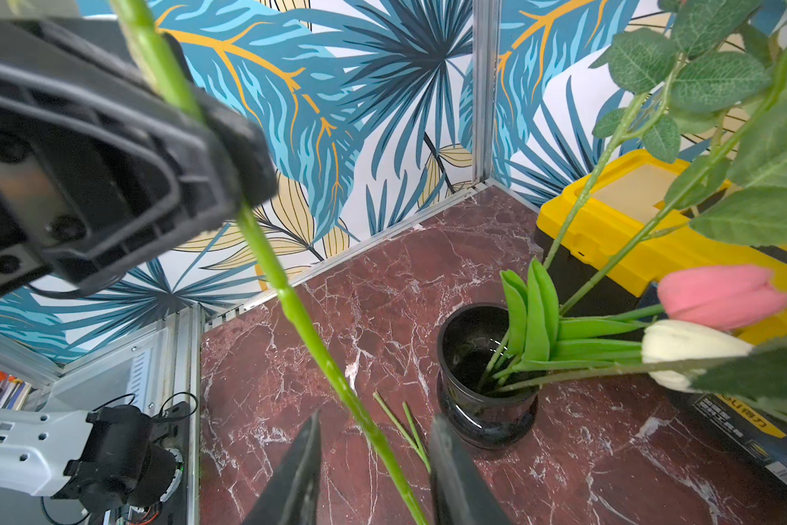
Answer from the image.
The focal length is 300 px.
Q1. How far is the black vase near (491, 421) from the end of the gripper fingers? Roughly is fine.
A1. 23 cm

Q2. Compare the green stem near (681, 366) and the yellow toolbox near (625, 202): which is nearer the fingertips?
A2. the green stem

